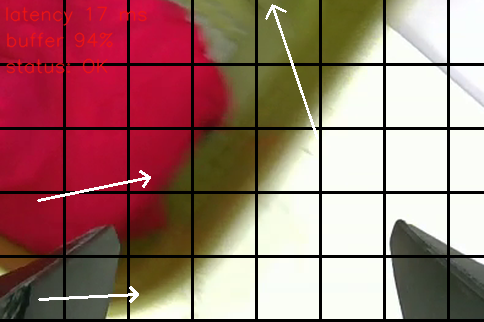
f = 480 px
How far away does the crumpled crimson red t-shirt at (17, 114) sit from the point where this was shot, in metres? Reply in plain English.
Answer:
I'd say 0.313 meters.
